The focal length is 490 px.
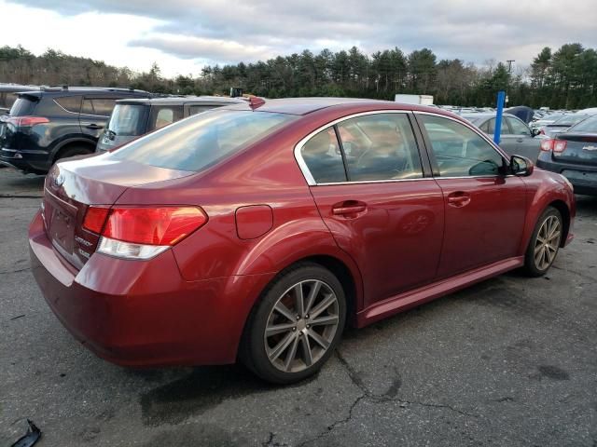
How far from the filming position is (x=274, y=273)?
2.46 metres

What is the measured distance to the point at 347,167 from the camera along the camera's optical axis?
2.93 metres

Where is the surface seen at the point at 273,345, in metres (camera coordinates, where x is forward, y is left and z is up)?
(2.67, 0.14, -0.67)

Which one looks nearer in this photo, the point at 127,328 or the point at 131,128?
the point at 127,328

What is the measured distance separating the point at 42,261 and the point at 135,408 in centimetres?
97

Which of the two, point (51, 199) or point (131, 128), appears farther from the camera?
point (131, 128)

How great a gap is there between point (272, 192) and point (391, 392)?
4.23 feet

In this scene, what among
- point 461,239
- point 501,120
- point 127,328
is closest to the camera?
point 127,328

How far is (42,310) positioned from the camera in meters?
3.62

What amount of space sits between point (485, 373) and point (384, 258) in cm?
90

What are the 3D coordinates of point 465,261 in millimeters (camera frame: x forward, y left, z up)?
(3648, -1243, -282)

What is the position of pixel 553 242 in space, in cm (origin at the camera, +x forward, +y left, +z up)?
(465, -243, -18)

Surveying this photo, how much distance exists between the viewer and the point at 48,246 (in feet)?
9.31

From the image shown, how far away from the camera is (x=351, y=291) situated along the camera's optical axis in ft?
9.75

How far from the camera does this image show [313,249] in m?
2.60

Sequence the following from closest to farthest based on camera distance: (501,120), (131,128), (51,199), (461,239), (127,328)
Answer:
(127,328), (51,199), (461,239), (131,128), (501,120)

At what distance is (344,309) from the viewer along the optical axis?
2906 mm

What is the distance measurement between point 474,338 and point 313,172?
66.1 inches

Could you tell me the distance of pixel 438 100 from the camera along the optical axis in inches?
2872

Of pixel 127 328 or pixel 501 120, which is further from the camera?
pixel 501 120

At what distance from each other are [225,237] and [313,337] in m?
0.87

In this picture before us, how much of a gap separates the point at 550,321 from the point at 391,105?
2.03m

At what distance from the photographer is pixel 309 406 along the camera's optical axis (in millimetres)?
2564
